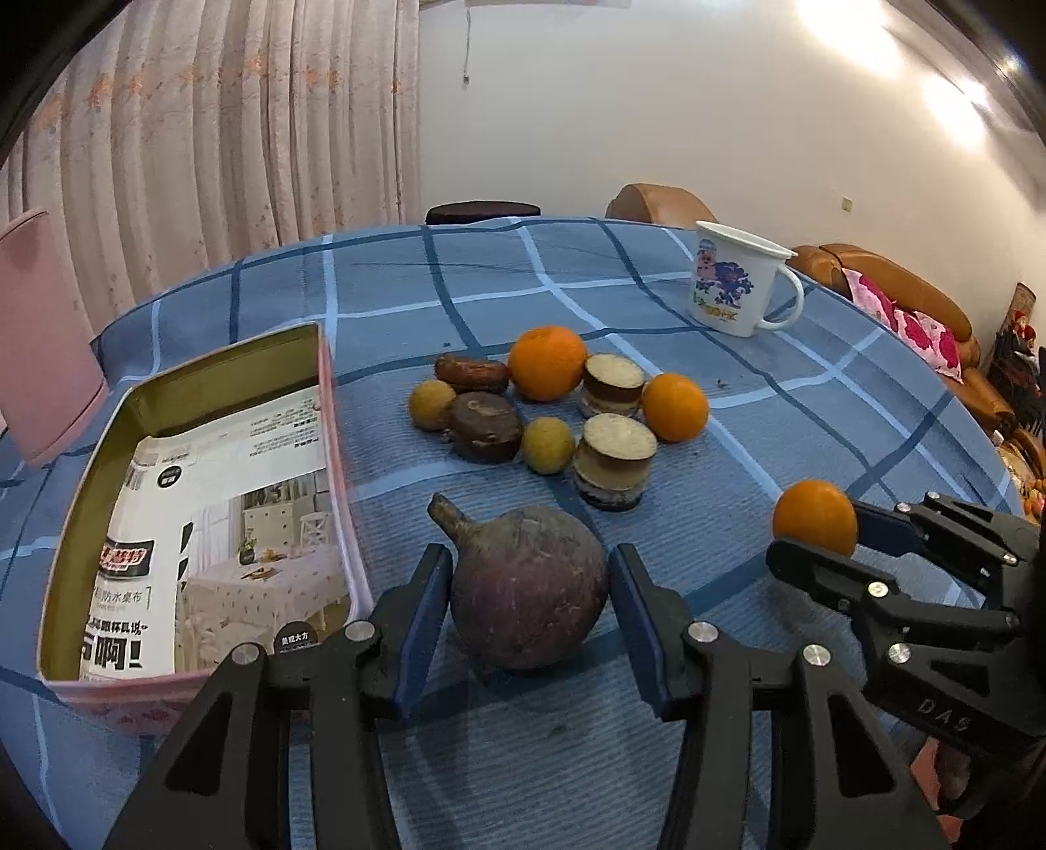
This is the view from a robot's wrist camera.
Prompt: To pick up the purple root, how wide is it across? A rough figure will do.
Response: About 42 millimetres, judging by the image.

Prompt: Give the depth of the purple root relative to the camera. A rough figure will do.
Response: Roughly 95 millimetres from the viewpoint.

